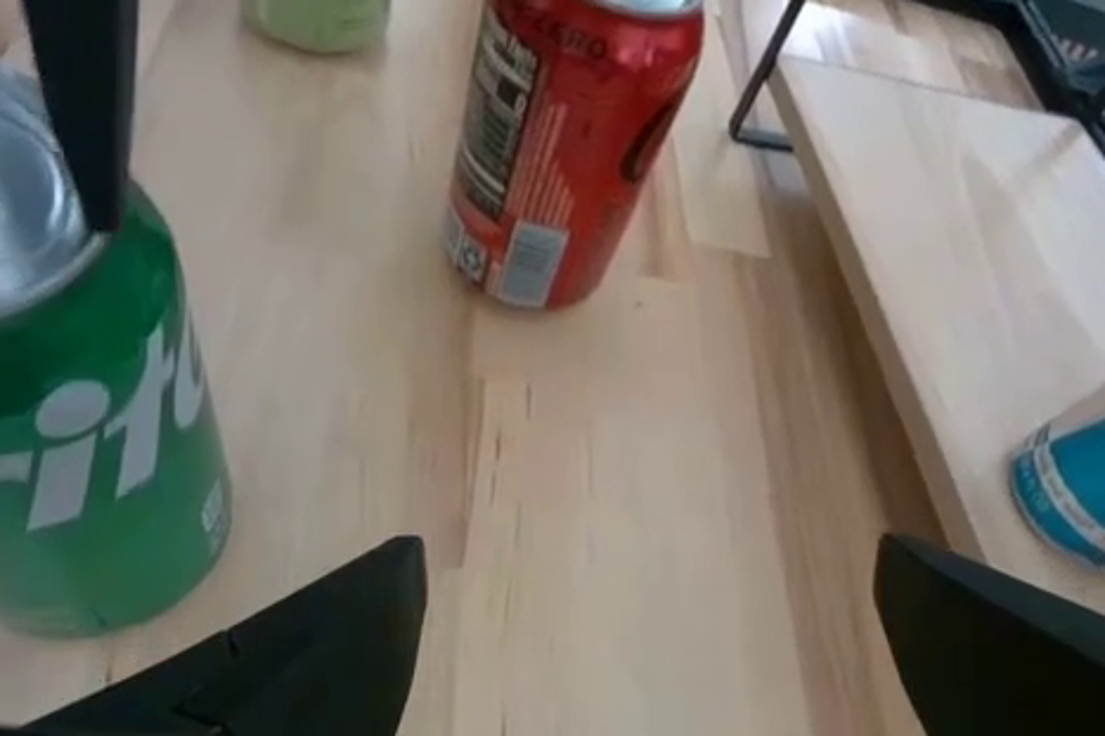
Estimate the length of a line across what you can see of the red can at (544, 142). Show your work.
Real size ≈ 5.9 cm
Endpoints: (464, 128), (650, 161)
Size in the image = √((650 - 464)² + (161 - 128)²) = 189 px
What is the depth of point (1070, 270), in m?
0.335
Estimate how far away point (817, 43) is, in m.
0.480
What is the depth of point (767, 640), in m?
0.249
